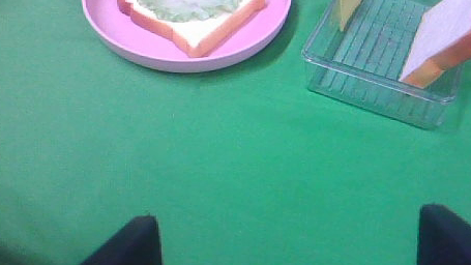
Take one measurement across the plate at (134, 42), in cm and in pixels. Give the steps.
True size ~ 20.1 cm
Edges: (82, 1), (291, 1)
Size in pixels = 291 - 82 = 209 px
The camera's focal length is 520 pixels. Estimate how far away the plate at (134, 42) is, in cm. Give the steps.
Distance = focal length * true size / size in pixels = 520 * 20.1 / 209 = 50.0 cm
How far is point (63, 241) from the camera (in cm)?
37.5
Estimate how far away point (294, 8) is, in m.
0.55
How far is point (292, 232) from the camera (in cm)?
38.4
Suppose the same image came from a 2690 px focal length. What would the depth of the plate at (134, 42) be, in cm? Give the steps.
Distance = focal length * true size / size in pixels = 2690 * 20.1 / 209 = 258.7 cm
